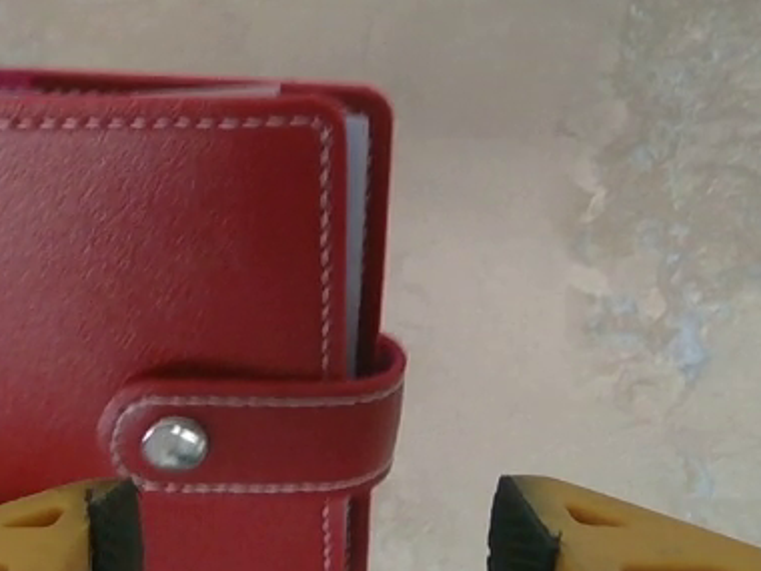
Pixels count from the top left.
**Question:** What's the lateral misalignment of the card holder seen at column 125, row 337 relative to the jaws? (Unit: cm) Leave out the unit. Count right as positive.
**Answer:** -2.8

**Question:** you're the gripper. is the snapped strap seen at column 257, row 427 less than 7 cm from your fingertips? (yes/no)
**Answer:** yes

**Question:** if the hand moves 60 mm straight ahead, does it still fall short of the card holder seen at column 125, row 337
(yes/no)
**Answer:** no

